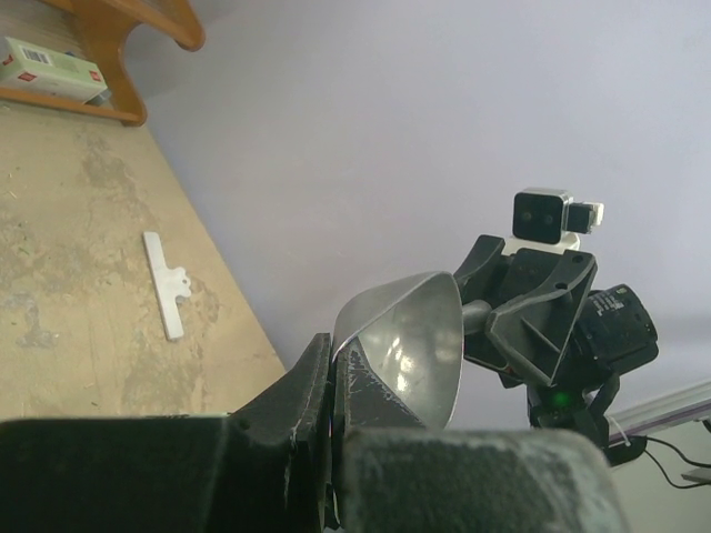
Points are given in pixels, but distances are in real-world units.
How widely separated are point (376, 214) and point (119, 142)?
38.7 centimetres

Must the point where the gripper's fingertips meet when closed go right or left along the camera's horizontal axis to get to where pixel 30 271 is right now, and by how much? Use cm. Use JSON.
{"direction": "left", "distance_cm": 30.2}

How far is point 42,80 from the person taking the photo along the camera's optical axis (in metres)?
0.46

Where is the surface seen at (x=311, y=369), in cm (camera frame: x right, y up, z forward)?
(-1.2, -2.4, 10.7)

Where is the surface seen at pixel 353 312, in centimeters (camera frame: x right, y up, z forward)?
(-0.2, -1.4, 14.7)

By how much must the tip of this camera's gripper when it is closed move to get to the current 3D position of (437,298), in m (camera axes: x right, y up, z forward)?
(0.044, 0.012, 0.058)

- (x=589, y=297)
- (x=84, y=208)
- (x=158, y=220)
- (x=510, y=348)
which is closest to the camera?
(x=510, y=348)

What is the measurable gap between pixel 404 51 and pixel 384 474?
693 millimetres

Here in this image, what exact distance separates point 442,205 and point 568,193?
0.33m

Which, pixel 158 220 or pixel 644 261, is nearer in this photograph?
pixel 158 220

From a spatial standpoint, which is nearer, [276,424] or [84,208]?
[276,424]

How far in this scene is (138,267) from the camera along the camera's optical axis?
53.0cm

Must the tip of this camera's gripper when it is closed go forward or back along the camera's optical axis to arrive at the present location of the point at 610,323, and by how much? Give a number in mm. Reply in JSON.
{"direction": "forward", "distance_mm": 212}

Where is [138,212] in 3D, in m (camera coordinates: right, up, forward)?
(-0.298, 0.077, 0.574)

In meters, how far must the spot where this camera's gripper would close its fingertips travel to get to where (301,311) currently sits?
0.62

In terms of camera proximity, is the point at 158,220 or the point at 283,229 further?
the point at 283,229

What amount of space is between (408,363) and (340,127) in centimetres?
55.3

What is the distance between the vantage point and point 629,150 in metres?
0.62

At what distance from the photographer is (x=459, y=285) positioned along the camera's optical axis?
305 millimetres

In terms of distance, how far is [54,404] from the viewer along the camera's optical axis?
1.208 feet

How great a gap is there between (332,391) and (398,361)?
93 millimetres

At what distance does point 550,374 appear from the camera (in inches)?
10.98

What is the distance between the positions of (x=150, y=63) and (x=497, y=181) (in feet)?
1.92

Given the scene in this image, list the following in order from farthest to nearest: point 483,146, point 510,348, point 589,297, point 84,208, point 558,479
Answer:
point 483,146 → point 84,208 → point 589,297 → point 510,348 → point 558,479

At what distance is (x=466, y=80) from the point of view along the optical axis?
2.065 feet

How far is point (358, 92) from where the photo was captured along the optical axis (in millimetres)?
658

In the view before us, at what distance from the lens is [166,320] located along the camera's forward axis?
526 mm
